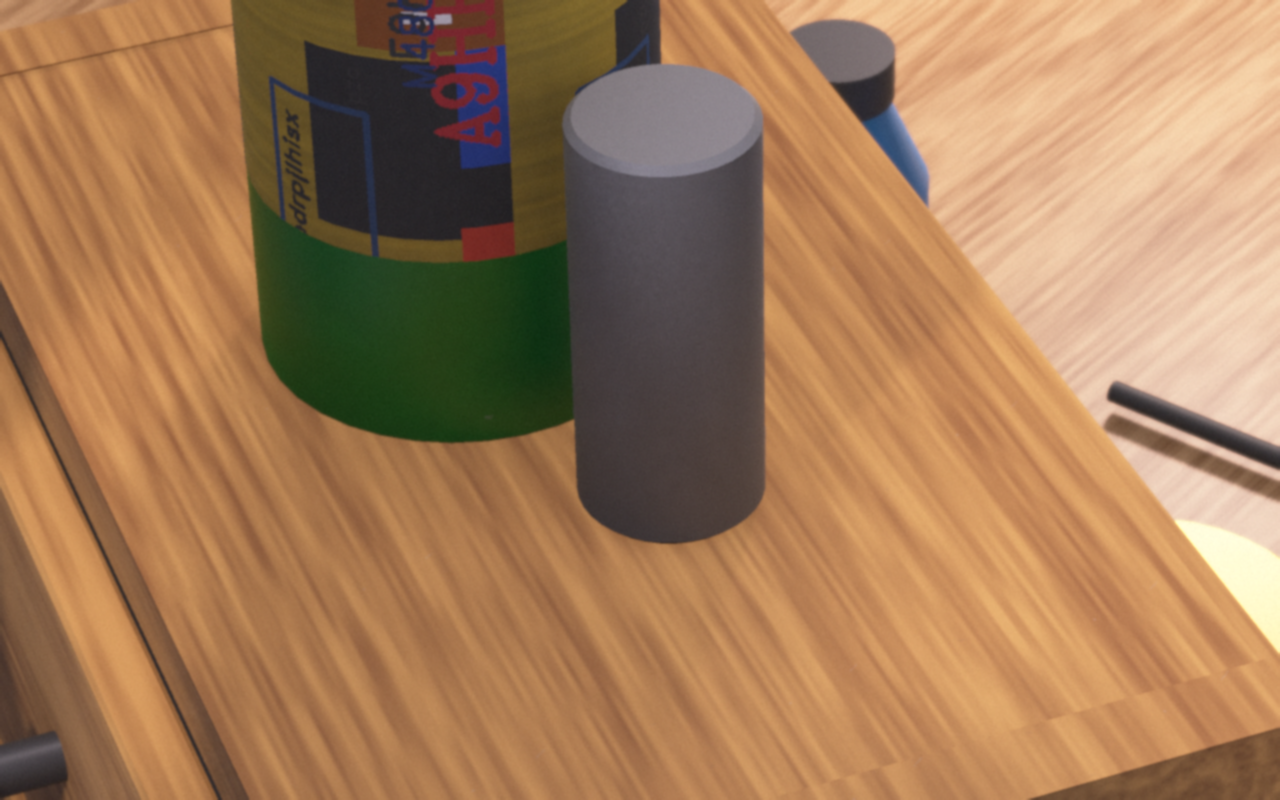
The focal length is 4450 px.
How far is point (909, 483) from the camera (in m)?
0.79
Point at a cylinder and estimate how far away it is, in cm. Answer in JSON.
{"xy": [666, 301], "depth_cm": 74.7}
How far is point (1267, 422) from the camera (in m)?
1.22
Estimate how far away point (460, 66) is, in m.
0.76
